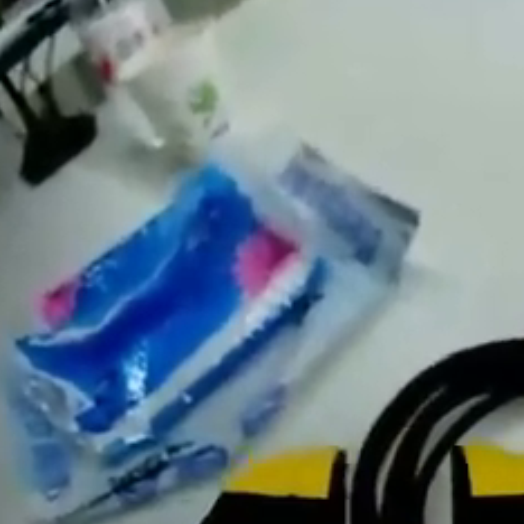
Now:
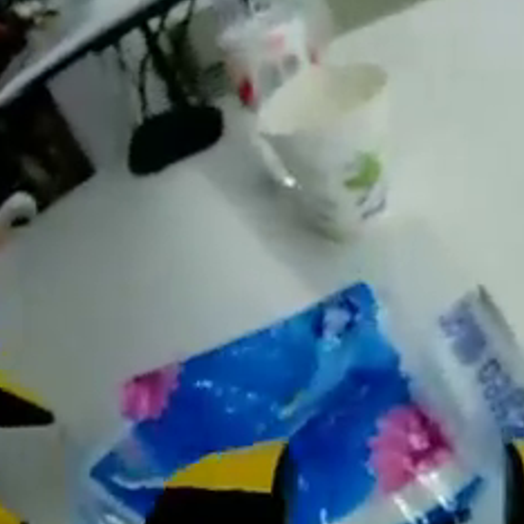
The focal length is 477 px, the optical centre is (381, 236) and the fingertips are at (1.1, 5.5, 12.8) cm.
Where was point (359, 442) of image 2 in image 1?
[224, 269]
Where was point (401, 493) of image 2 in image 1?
[264, 294]
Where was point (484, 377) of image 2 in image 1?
[314, 195]
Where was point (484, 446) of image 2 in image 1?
[322, 239]
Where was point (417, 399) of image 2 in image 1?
[264, 223]
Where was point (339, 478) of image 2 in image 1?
[211, 300]
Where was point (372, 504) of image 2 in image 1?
[242, 310]
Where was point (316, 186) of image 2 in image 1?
[169, 117]
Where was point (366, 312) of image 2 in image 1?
[216, 179]
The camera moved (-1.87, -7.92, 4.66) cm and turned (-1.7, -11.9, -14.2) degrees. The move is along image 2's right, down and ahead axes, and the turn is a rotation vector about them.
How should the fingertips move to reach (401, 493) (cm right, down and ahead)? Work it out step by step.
In image 1: (264, 294)
Lens distortion: too large to triangulate
Depth: about 14.9 cm
Right of the camera: about 0.7 cm
Down from the camera: about 9.0 cm
Offset = (right, down, depth) - fingertips = (0.7, 9.0, 14.9) - (1.1, 5.5, 12.8) = (-0.4, 3.5, 2.1) cm
Would closing now pinch that exact spot? no
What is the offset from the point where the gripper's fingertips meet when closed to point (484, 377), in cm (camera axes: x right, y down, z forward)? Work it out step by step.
In image 1: (314, 195)
Lens distortion: small
Corrected for the turn = (314, 195) rotated by (1.7, 11.9, 14.2) degrees = (426, 178)
Disparity in y = 178 - 377 = -199 px
Pixels from centre = 178 - 236 = -58 px
Depth = (focal length * move down - pixels from centre * move ahead) / disparity = (477 * (-7.92) - (-58) * 4.66) / (-199) = (-3777.84 - (-270.28)) / (-199) = -3507.56 / (-199) = 17.6 cm
Right of the camera: about 4.0 cm
Down from the camera: about 5.5 cm
Offset = (right, down, depth) - fingertips = (4.0, 5.5, 17.6) - (1.1, 5.5, 12.8) = (2.9, 0.0, 4.8) cm
Would closing now pinch that exact spot? no
